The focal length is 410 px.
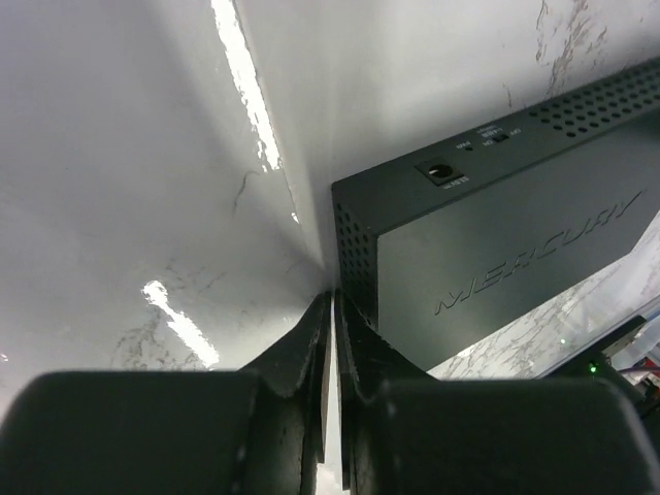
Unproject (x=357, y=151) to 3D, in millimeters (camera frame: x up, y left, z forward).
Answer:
(27, -6, 113)

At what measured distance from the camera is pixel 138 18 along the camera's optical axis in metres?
0.07

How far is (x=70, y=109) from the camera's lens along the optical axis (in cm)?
7.4

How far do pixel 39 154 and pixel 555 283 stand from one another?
19.5cm

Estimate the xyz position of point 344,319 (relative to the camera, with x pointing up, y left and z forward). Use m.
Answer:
(-0.019, -0.002, 0.112)

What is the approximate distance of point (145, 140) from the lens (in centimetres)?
8.4

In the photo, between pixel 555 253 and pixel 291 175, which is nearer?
pixel 291 175

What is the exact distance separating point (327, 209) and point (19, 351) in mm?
89

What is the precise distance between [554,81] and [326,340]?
0.12m

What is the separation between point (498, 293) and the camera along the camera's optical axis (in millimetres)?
160

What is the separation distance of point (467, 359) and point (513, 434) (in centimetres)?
26.4

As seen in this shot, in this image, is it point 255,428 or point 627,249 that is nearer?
point 255,428

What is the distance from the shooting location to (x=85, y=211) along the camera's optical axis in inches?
3.42

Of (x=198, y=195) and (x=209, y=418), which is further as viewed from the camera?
(x=198, y=195)

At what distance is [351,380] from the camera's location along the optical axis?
2.84 inches

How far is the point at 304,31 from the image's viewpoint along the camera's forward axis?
0.09m

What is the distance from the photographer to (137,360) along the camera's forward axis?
12.4 cm
